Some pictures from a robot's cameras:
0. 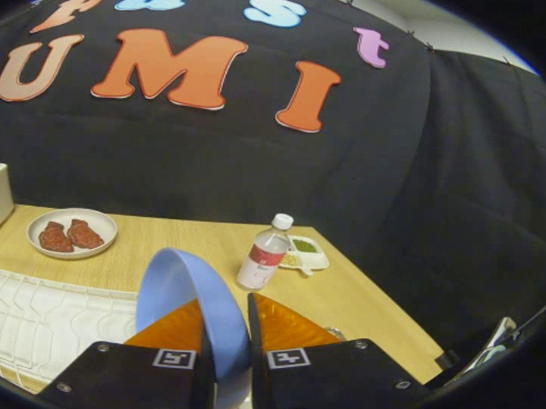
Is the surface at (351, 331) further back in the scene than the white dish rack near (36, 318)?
Yes

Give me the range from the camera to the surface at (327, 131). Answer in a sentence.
From the lens, the surface at (327, 131) is about 27.0 inches away.

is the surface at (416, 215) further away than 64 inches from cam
No

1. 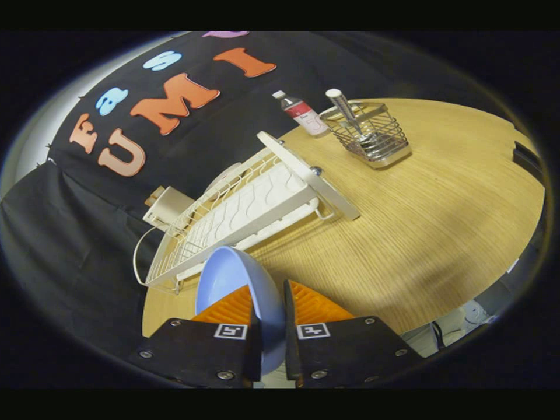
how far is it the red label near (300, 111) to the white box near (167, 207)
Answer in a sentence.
A string stretched from the red label near (300, 111) to the white box near (167, 207) would measure 22.0 inches.

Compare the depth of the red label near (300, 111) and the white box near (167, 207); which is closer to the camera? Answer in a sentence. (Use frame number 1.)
Of the red label near (300, 111) and the white box near (167, 207), the shallower in depth is the red label.

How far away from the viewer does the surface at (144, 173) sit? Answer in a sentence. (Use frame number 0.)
The estimated depth of the surface at (144, 173) from the camera is 22.3 inches.

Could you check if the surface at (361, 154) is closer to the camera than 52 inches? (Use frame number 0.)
Yes

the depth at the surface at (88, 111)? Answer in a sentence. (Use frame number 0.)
The range from the camera to the surface at (88, 111) is 17.2 inches.

